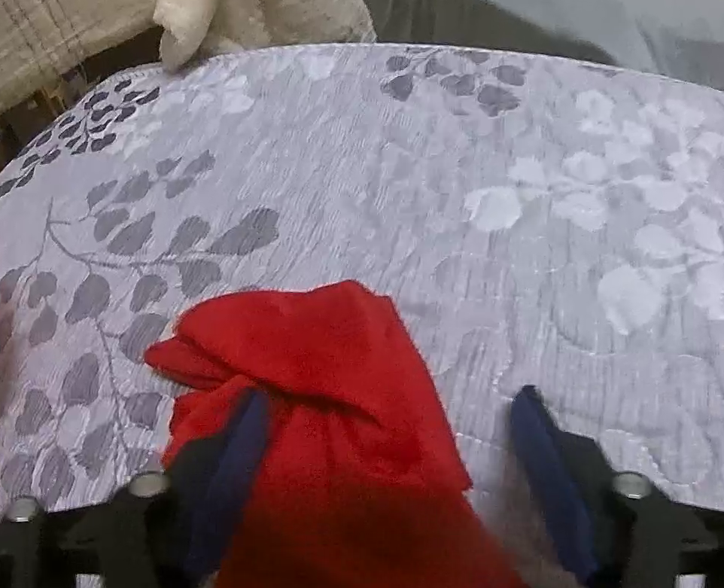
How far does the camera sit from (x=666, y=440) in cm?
10.4

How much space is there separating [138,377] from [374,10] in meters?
1.100

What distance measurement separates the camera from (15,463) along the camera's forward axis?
0.134 meters

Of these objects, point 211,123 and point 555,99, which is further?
point 211,123

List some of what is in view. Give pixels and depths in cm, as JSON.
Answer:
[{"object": "red cloth", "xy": [345, 451], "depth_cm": 9.8}]

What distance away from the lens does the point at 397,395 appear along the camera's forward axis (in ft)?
0.331

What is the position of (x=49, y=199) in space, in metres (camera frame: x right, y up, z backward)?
(-0.205, 0.059, -0.246)

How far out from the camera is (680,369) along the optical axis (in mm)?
114

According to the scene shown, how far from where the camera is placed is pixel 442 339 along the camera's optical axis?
0.140m

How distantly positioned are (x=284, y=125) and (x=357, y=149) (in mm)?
53

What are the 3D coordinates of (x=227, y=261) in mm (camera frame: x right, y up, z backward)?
(-54, 13, -179)

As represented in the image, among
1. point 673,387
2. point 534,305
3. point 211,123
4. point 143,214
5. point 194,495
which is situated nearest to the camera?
point 194,495

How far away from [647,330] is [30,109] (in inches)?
83.41

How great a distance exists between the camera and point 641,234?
14.8 cm

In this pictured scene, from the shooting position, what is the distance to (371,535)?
0.092 m

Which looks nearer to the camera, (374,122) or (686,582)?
(686,582)

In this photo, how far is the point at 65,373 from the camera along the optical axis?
6.19 inches

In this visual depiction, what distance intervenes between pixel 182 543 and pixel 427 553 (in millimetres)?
53
